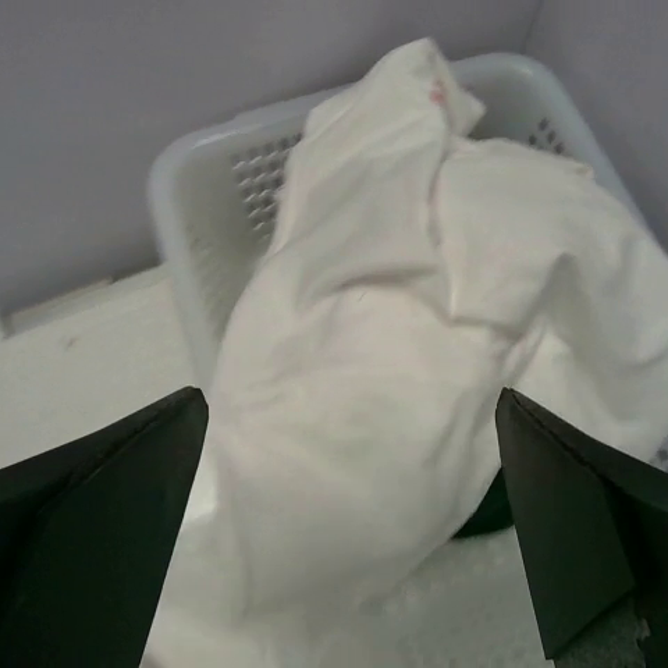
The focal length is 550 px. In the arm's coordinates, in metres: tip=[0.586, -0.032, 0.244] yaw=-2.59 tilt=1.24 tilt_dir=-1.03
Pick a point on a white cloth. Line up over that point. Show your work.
White cloth: pixel (443, 267)
Spot straight below the gripper: (354, 453)
Offset right in the image ≈ 0.038 m
Offset up in the image ≈ 0.074 m
Image right, in the arm's axes = (cos(yaw), sin(yaw)) = (cos(-2.59), sin(-2.59)) = (-0.852, -0.524)
Image up, in the arm's axes = (-sin(yaw), cos(yaw)) = (0.524, -0.852)
Move = offset right × image right + offset up × image up = 0.038 × (-0.852, -0.524) + 0.074 × (0.524, -0.852) = (0.006, -0.083) m
New position = tip + move = (0.586, -0.032) + (0.006, -0.083) = (0.592, -0.115) m
Distance to move = √(0.006² + (-0.083)²) = 0.083 m
Lined up already (within 0.02 m)? 0.083 ≥ 0.02, so no
